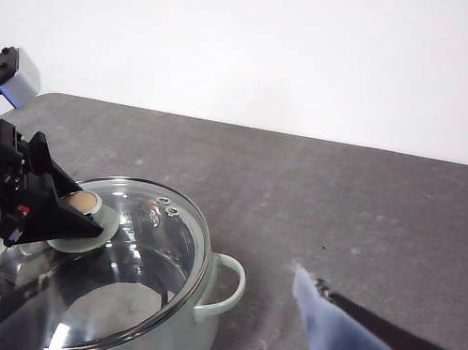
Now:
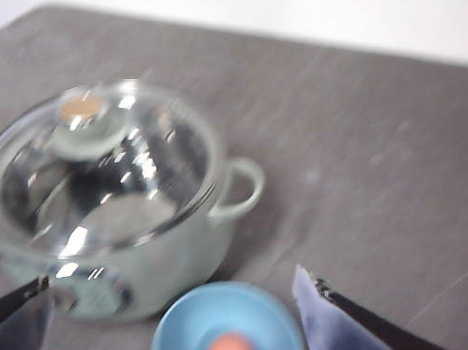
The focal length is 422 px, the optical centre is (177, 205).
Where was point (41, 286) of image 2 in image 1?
on the gripper
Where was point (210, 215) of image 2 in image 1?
[196, 309]
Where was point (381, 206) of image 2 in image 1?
[361, 299]
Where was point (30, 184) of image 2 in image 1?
[20, 273]
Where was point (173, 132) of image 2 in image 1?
[161, 225]
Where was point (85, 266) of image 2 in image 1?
out of view
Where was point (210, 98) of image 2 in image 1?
[198, 186]
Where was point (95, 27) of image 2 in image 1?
[92, 116]
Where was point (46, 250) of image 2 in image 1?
hidden
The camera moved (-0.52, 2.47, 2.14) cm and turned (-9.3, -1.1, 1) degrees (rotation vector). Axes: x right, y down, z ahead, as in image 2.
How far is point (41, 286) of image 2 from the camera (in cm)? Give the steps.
In image 1: it moves with the camera, so can't triangulate
Depth by eye ≈ 11.7 cm
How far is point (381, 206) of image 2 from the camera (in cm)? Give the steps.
In image 1: (361, 299)
Lens distortion: small
Without the rotation = (361, 299) rotated by (9.3, 1.1, -1) degrees = (368, 226)
Shift in y = 226 - 206 = 20 px
Pixels from centre = 226 - 205 = 21 px
Depth = (focal length × move down - pixels from centre × move ahead) / shift = (422 × 2.47 - 21 × 2.14) / 20 = (1042.34 - 44.94) / 20 = 997.4 / 20 = 49.9 cm
